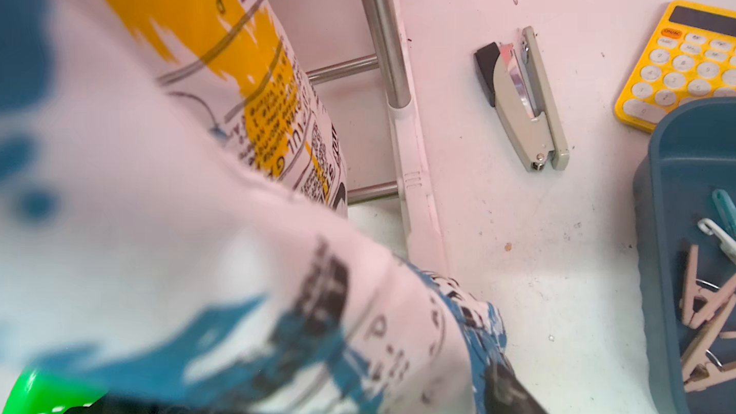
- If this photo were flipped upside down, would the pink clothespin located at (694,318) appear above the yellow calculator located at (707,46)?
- yes
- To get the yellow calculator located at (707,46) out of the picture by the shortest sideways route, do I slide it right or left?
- right
